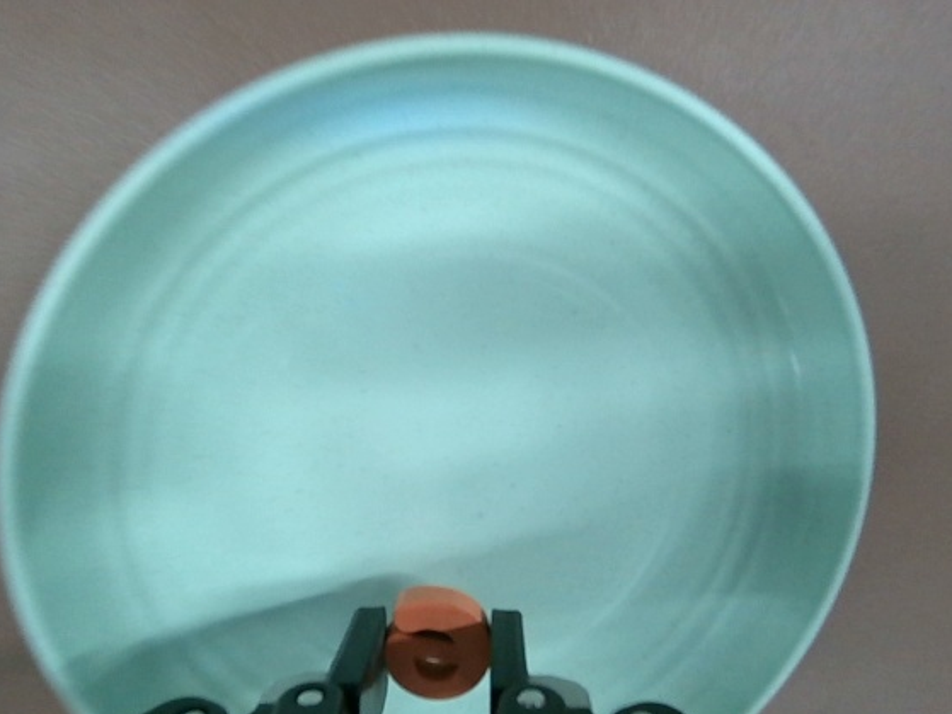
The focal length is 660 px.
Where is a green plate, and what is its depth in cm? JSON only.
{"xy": [447, 339], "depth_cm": 16.0}
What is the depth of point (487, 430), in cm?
16.8
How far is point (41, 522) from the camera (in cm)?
13.4
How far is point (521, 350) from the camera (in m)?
0.164
